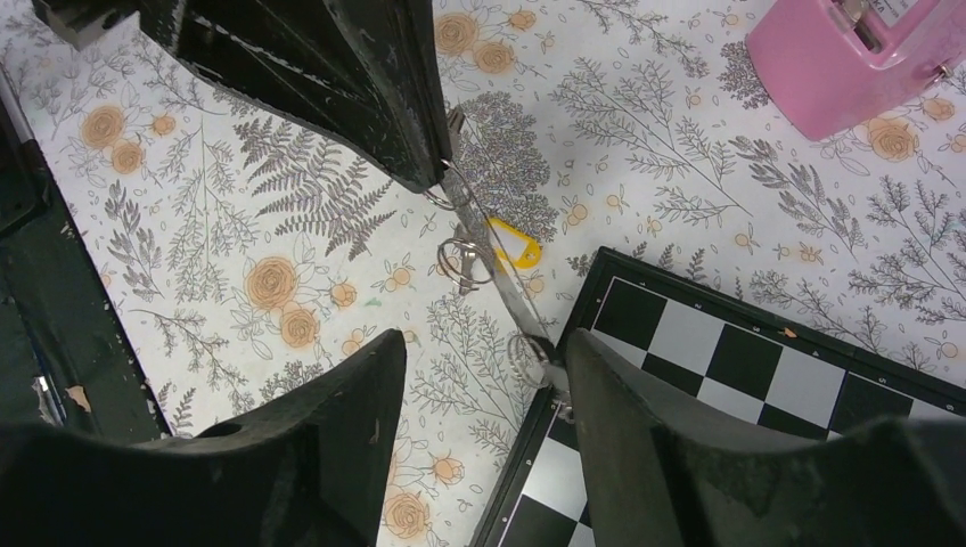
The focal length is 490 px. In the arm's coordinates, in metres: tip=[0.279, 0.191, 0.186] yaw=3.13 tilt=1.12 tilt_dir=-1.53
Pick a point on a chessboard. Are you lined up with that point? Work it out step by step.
Chessboard: at (783, 376)
Going straight down, the gripper lands at: (522, 373)
Offset right in the image ≈ 0.153 m
Offset up in the image ≈ -0.006 m
Image right, in the arm's axes = (cos(yaw), sin(yaw)) = (cos(3.13), sin(3.13)) = (-1.000, 0.012)
Image up, in the arm's axes = (-sin(yaw), cos(yaw)) = (-0.012, -1.000)
Move = offset right × image right + offset up × image up = 0.153 × (-1.000, 0.012) + (-0.006) × (-0.012, -1.000) = (-0.153, 0.008) m
New position = tip + move = (0.279, 0.191) + (-0.153, 0.008) = (0.126, 0.199) m
Length of the move = √((-0.153)² + 0.008²) = 0.153 m
Lined up (within 0.02 m)? 0.153 ≥ 0.02, so no
